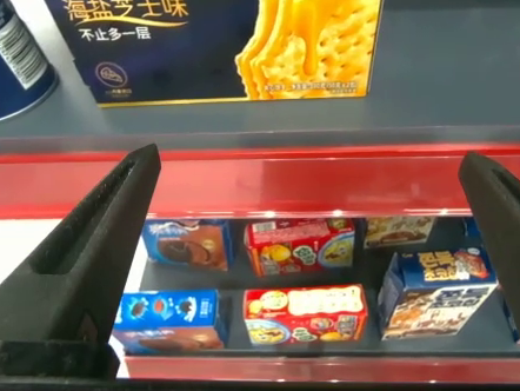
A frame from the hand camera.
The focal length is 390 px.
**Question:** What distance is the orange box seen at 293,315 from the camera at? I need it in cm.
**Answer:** 45.7 cm

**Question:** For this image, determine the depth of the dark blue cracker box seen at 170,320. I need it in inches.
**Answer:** 17.9 in

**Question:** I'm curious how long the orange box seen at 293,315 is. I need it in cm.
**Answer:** 14.4 cm

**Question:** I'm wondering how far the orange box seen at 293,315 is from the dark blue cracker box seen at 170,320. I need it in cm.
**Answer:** 14.6 cm

